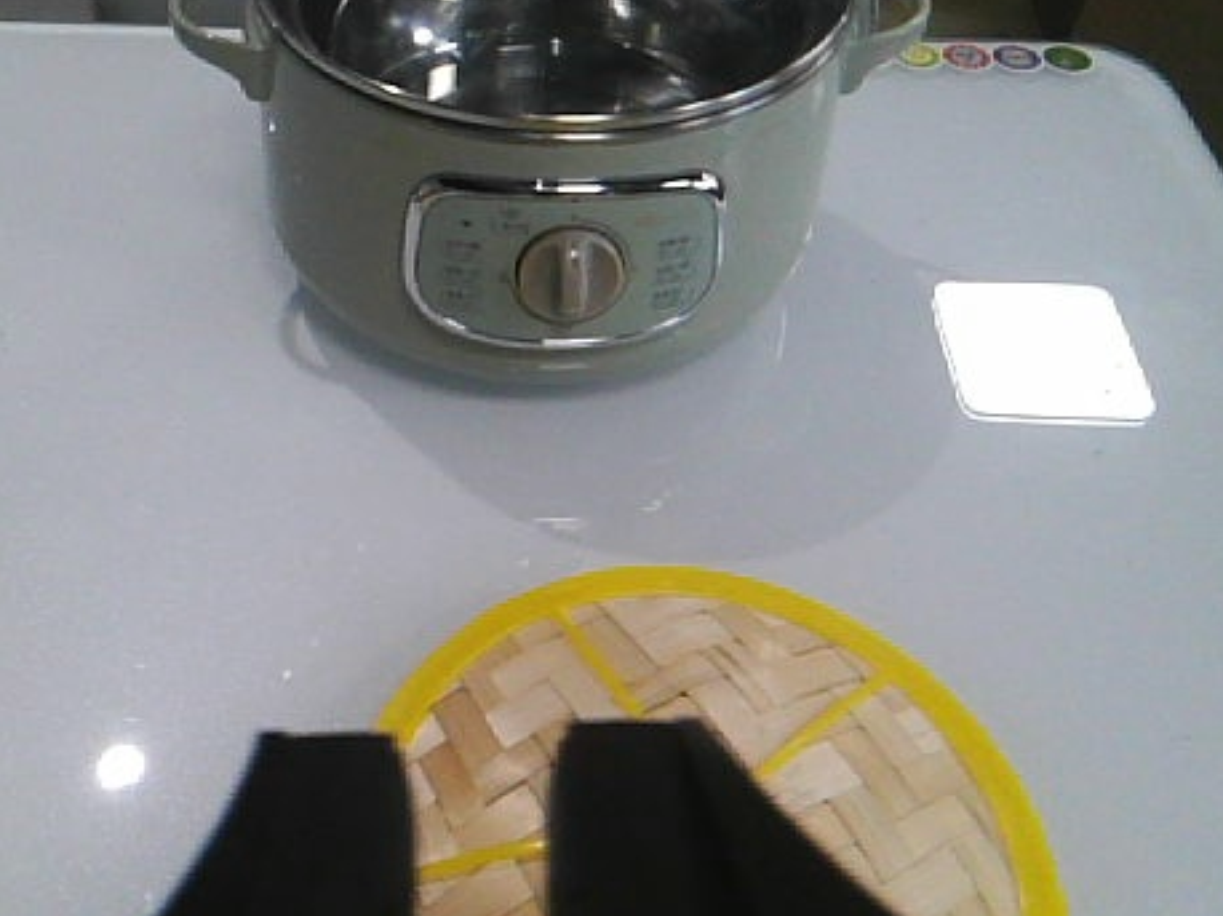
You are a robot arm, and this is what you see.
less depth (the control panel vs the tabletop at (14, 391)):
The control panel.
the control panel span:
12.0cm.
